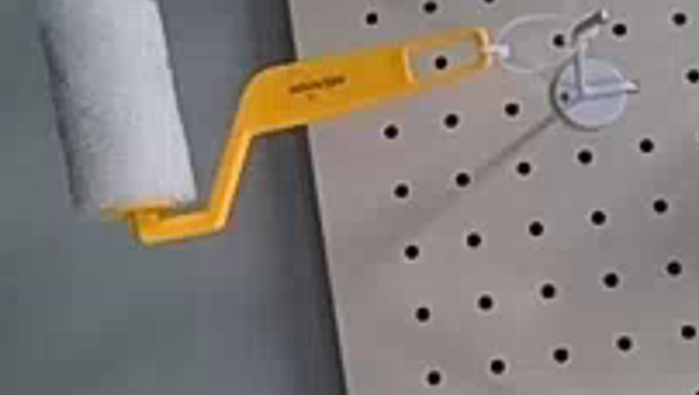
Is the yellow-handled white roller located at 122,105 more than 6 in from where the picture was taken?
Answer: Yes.
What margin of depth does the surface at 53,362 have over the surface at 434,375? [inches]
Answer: 2.4 in.
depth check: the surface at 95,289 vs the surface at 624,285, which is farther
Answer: The surface at 95,289.
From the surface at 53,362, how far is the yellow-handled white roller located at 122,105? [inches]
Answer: 7.5 in.
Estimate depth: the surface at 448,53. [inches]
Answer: 14.2 in.
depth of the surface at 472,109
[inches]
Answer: 13.9 in.
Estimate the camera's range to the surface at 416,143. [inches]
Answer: 13.9 in.
